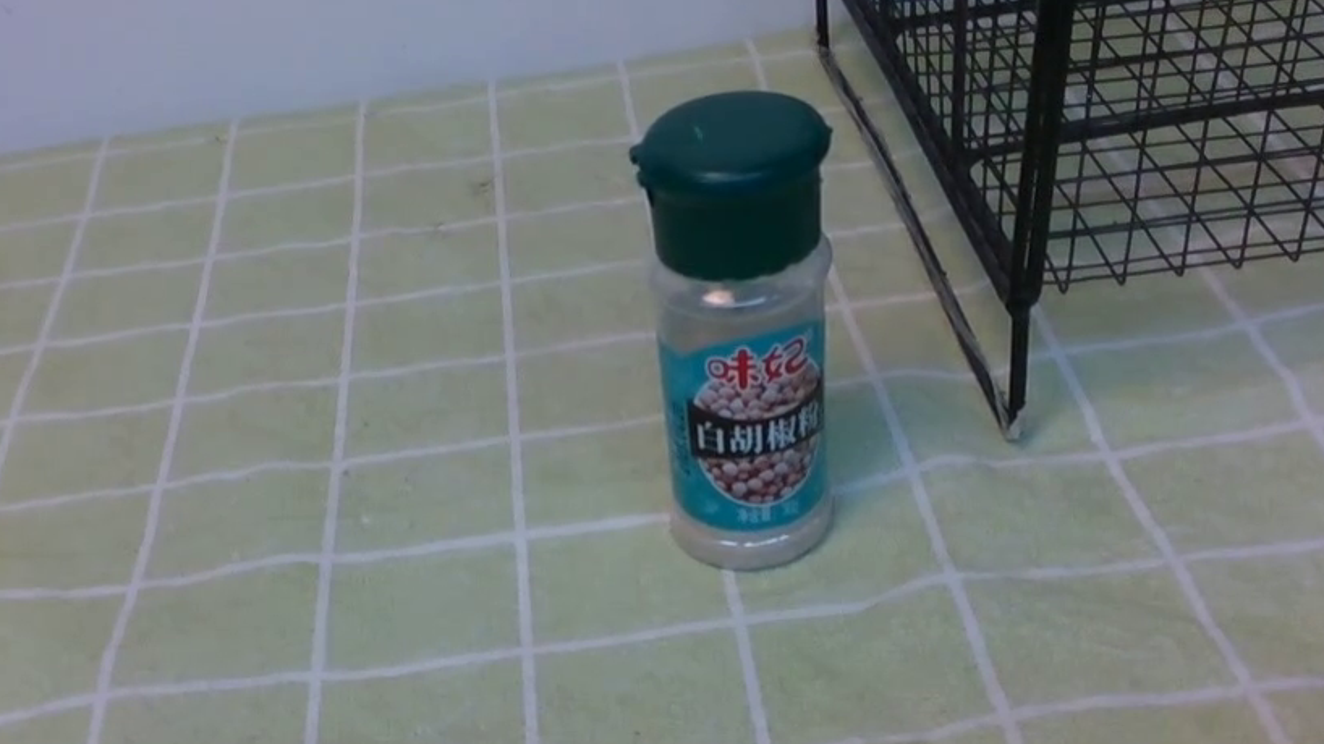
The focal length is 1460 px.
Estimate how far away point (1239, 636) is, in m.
0.31
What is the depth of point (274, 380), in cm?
42.1
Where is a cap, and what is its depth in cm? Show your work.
Pixel: (732, 149)
Edges: (723, 92), (749, 276)
Size in pixels = √((749 − 723)² + (276 − 92)²) = 186 px
Real size ≈ 3.8 cm
Depth = focal length × real size / size in pixels = 1460 × 3.8 / 186 = 29.8 cm
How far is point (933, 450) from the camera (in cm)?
36.2
